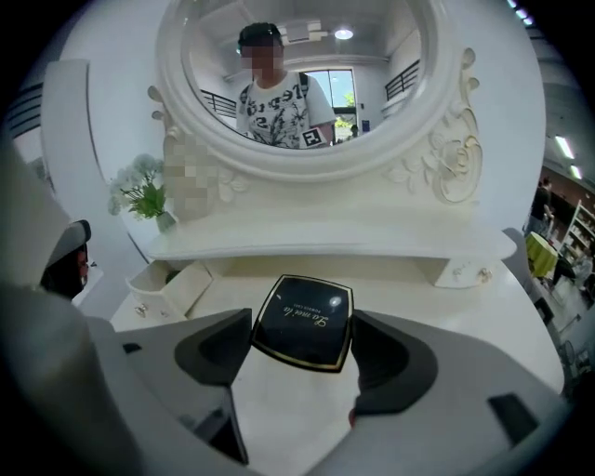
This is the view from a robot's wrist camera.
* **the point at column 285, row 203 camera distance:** 0.25 m
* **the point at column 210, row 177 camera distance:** 0.23 m
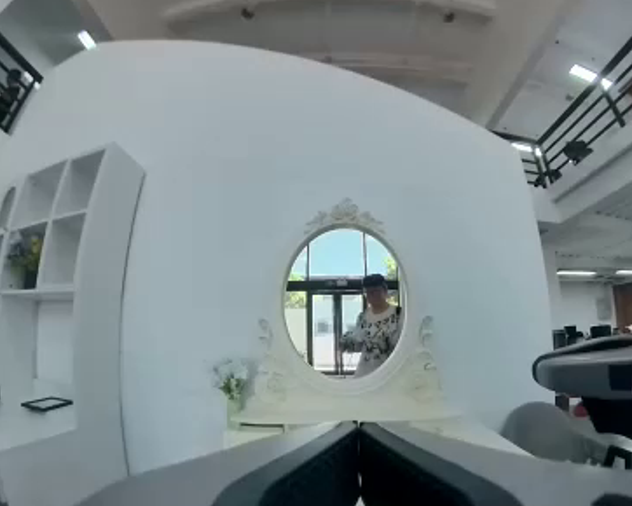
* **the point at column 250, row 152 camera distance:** 1.21 m
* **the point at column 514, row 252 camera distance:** 0.97 m
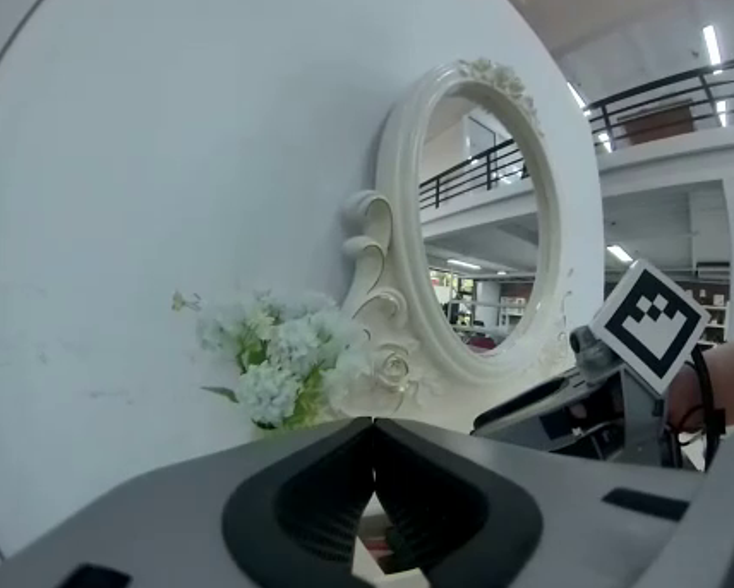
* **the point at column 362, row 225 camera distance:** 0.34 m
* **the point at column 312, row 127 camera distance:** 0.34 m
